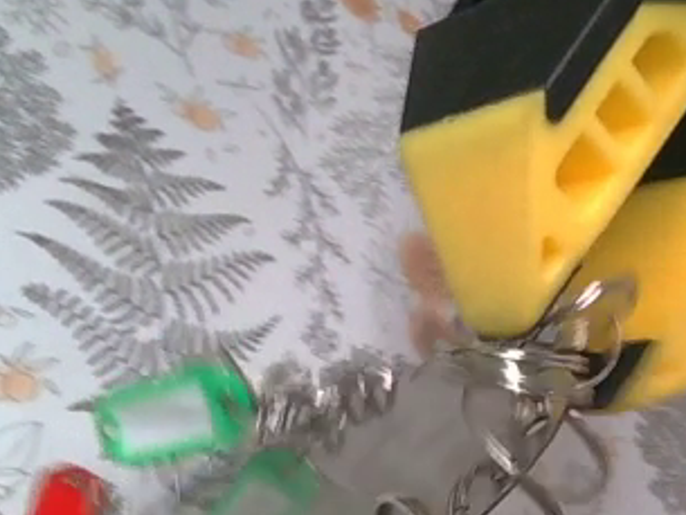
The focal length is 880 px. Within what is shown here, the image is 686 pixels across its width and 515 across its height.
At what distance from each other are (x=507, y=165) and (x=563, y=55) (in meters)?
0.02

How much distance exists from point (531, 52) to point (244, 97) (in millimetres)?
306

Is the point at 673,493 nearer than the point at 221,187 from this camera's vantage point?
No

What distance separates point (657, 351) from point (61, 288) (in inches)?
9.23

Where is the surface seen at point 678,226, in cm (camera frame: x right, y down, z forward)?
(6.8, -0.7, 17.1)

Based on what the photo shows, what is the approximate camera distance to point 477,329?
0.476ft

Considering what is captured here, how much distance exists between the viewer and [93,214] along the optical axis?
35.4 cm

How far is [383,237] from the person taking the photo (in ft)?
1.44

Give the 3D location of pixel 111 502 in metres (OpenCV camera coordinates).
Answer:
(-0.075, 0.080, 0.296)

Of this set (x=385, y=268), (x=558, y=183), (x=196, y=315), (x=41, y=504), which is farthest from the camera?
(x=385, y=268)

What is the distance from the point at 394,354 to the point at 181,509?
0.14 m

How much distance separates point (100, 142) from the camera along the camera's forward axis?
0.37 m

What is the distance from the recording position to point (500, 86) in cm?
13.9

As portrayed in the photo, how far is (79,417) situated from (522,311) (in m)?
0.21

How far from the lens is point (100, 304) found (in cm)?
33.6

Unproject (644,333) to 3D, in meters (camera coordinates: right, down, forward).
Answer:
(0.057, 0.014, 0.160)

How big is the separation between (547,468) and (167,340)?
196 millimetres

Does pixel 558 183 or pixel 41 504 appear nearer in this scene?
pixel 558 183

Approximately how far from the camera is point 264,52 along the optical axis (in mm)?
457

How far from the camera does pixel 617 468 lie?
44.9 centimetres

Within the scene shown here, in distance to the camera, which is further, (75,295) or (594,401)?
(75,295)

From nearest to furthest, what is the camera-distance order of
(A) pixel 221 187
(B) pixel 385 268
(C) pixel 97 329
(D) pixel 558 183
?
(D) pixel 558 183 → (C) pixel 97 329 → (A) pixel 221 187 → (B) pixel 385 268

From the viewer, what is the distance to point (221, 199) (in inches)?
15.50
